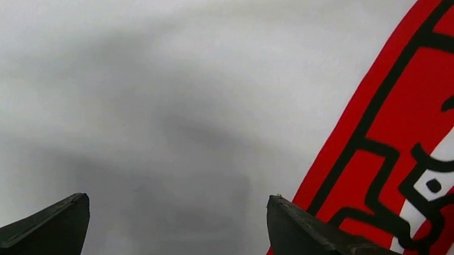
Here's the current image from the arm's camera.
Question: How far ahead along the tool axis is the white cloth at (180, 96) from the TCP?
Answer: 5.0 centimetres

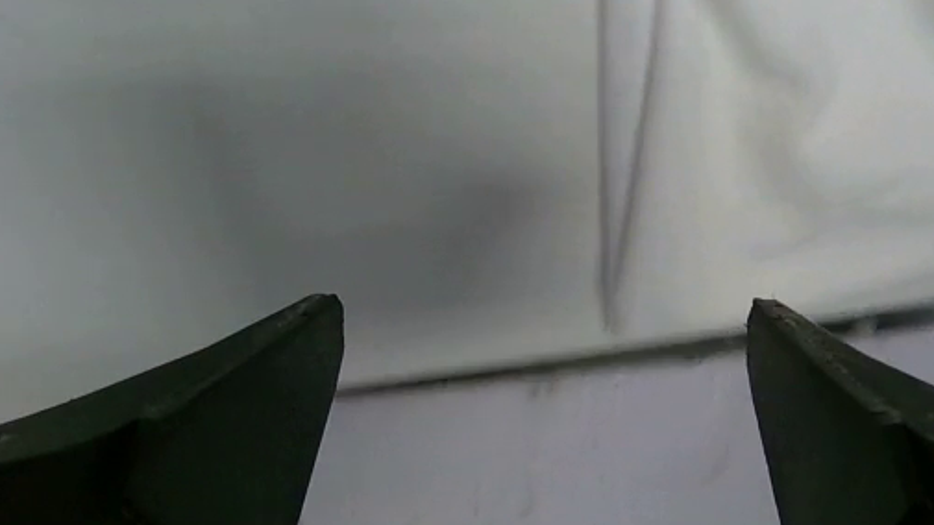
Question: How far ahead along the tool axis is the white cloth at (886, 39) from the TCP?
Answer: 12.1 centimetres

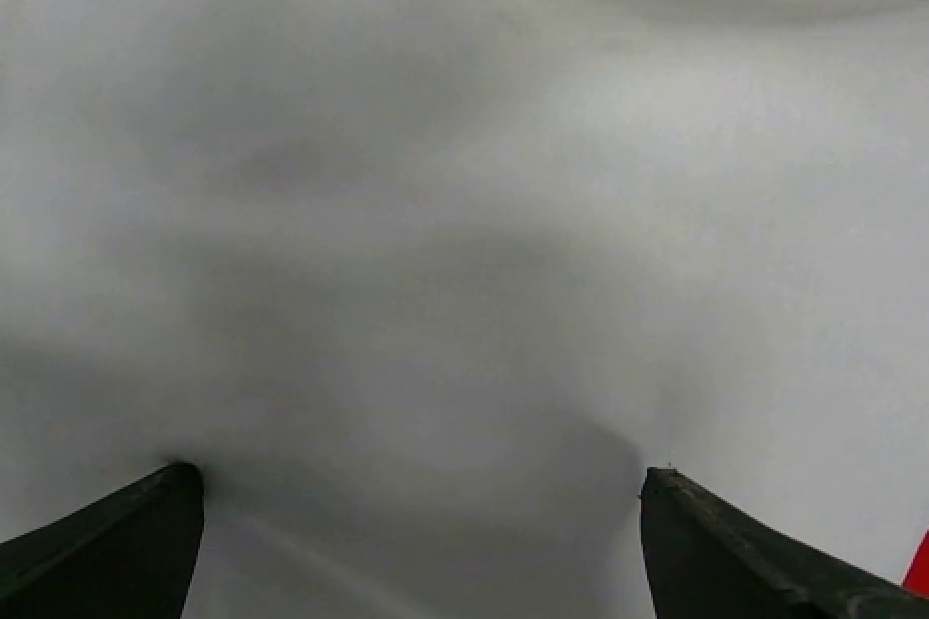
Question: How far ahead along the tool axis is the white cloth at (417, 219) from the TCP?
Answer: 2.9 centimetres

